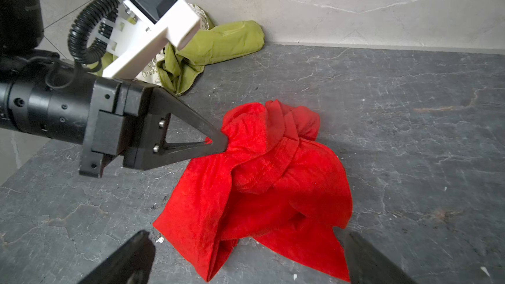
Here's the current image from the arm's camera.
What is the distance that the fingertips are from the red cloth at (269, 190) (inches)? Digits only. 4.9
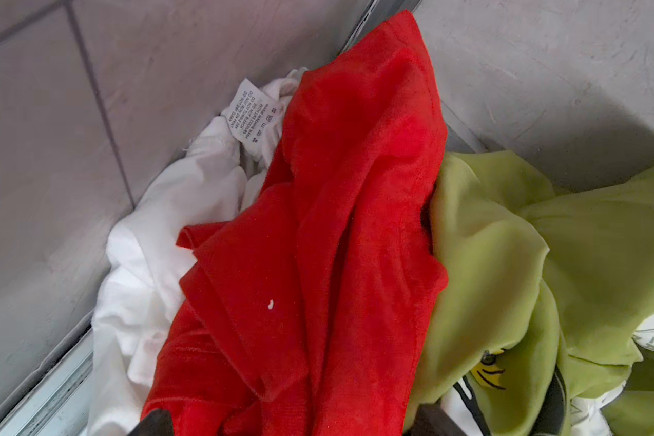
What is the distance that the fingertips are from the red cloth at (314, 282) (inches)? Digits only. 1.9
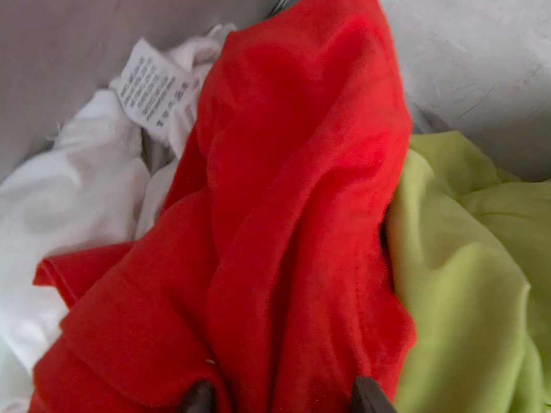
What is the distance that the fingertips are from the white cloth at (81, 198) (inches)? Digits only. 3.7
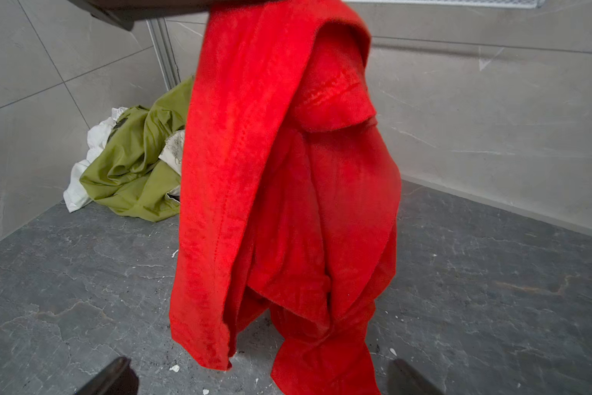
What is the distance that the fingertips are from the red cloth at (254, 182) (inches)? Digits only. 2.9
